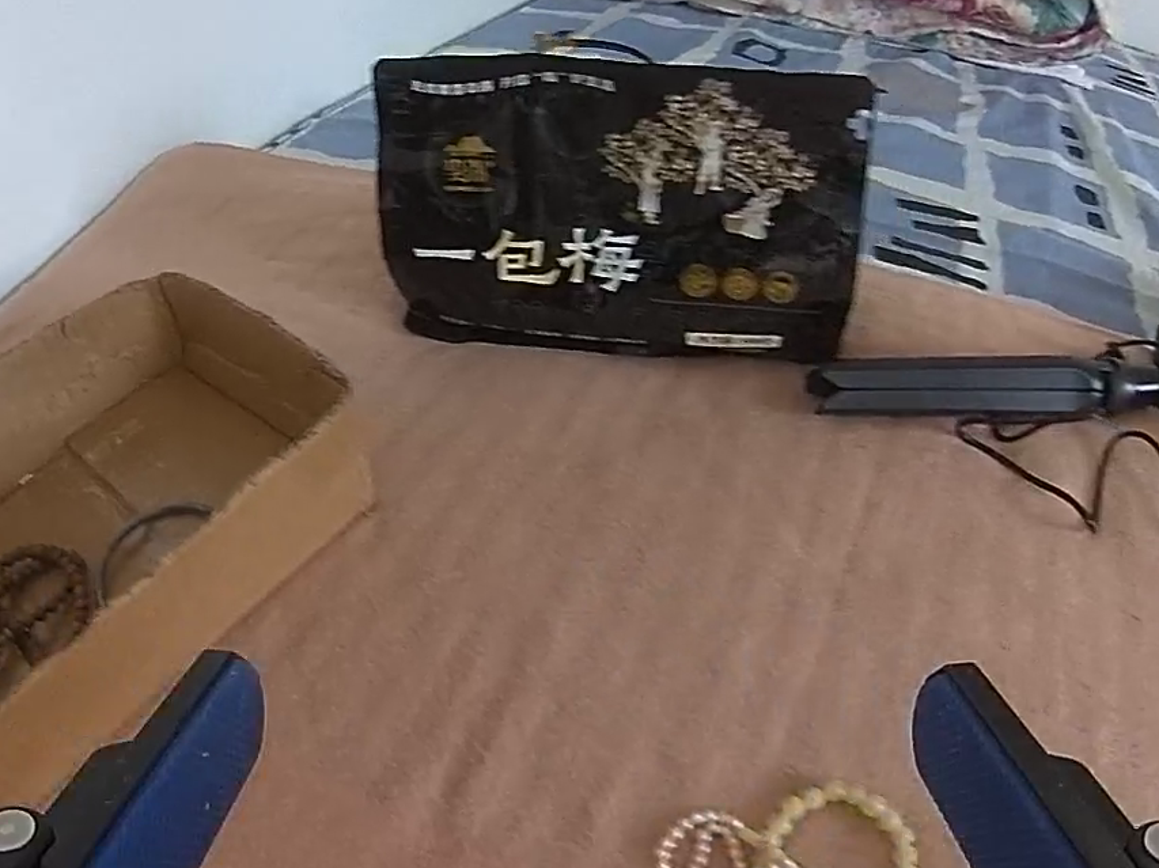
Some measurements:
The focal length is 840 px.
With the black snack bag near (555,203) as the goal, is the required motion of the cardboard box near (162,393) to the left or to the right in the image?
Answer:
Right
In the image, to move the black snack bag near (555,203) to the cardboard box near (162,393), is the direction down or up?
Answer:
Down
